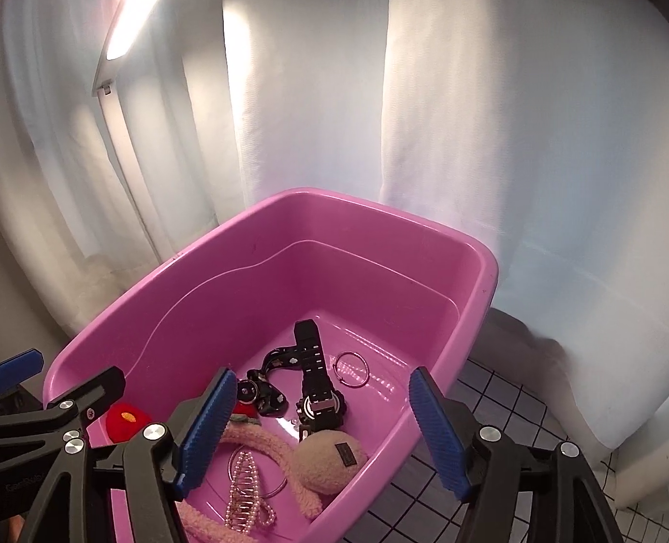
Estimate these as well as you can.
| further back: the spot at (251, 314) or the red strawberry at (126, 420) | the spot at (251, 314) |
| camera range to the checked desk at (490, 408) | 30.0 cm |
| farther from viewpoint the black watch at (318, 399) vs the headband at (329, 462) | the black watch |
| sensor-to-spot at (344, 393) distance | 33.4 cm |
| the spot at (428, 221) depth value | 26.7 cm |
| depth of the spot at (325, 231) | 34.5 cm |
